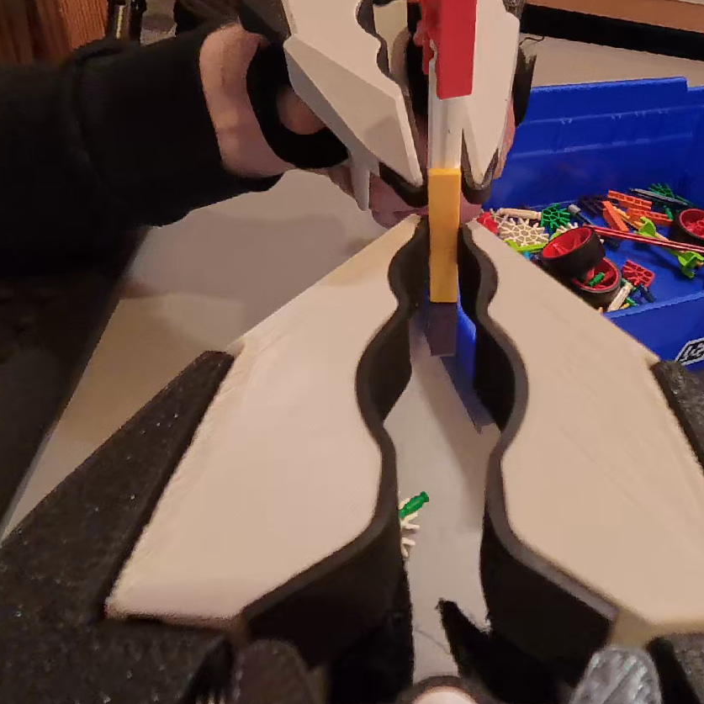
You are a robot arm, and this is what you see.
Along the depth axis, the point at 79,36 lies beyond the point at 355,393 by 0.682 m.
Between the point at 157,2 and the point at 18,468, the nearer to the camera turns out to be the point at 18,468.
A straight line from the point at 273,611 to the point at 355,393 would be 0.031 m long.
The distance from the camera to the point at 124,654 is 0.066 m.
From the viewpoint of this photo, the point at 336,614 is 0.073 m away.
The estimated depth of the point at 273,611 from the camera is 0.068 m.
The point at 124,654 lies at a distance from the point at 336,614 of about 0.020 m.
